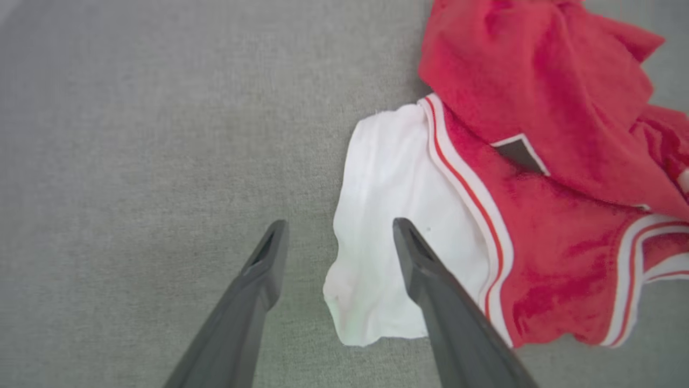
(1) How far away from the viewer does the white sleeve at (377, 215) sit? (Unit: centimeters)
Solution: 16.3 cm.
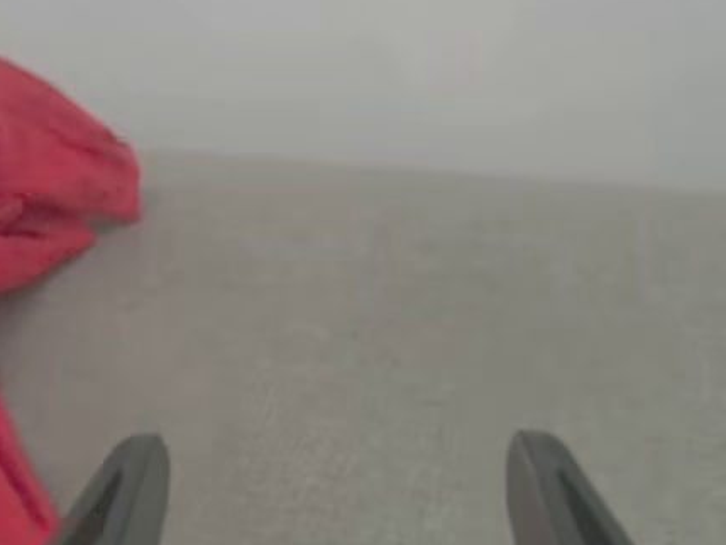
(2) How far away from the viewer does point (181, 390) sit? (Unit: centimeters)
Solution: 29.8 cm.
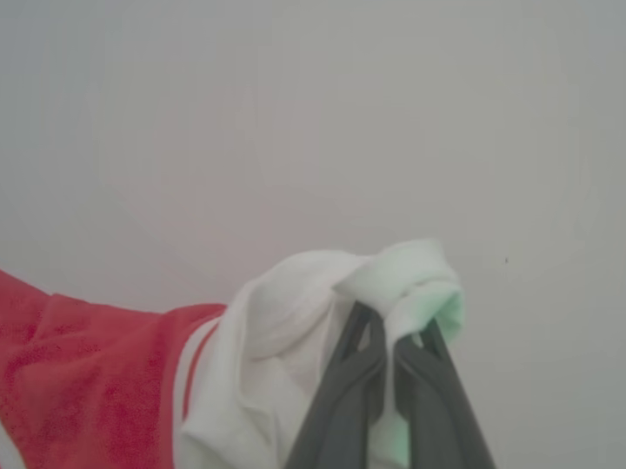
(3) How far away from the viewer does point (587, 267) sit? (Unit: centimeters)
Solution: 27.5 cm.
